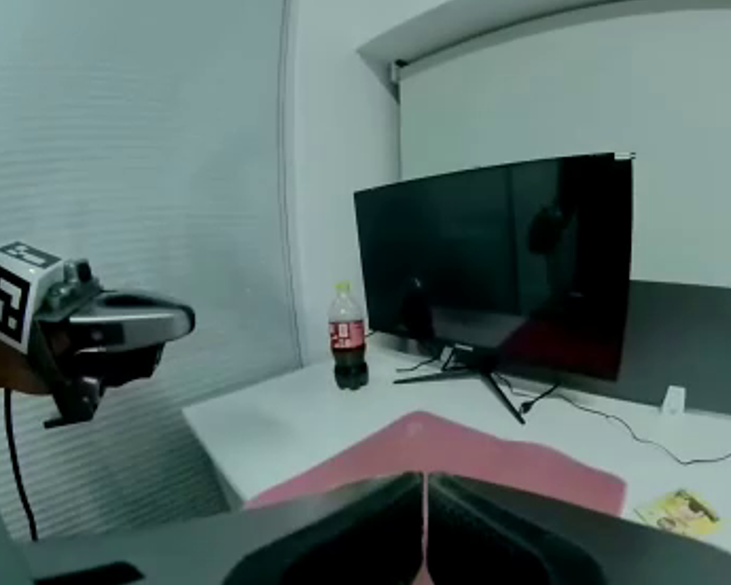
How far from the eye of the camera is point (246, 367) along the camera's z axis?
83.1cm

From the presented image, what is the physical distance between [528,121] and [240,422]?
1.032 m

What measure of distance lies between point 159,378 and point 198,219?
0.375 meters

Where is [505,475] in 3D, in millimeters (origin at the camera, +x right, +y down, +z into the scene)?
(188, 256, 372)

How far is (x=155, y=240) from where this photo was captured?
68.2 cm

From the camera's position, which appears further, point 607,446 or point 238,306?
point 238,306

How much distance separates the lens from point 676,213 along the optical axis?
1.705ft

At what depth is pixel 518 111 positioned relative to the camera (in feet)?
2.562

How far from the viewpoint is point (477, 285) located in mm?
594

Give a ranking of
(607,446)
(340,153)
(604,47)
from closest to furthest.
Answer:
(607,446)
(604,47)
(340,153)

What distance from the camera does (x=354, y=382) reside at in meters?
0.738

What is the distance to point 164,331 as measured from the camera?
256 millimetres

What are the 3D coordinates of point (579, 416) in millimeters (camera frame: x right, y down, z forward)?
(396, 232, 485)

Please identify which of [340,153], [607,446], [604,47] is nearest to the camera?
[607,446]

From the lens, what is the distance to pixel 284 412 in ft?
2.164

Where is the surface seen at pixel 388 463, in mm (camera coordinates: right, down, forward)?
(29, 259, 447)

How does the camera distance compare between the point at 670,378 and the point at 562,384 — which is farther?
the point at 562,384

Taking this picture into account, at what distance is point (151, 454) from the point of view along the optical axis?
654 millimetres

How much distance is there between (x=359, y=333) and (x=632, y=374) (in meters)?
0.593

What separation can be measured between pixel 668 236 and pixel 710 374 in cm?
35.0

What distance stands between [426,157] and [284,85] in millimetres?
499

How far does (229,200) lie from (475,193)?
0.594m

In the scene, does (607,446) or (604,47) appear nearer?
(607,446)
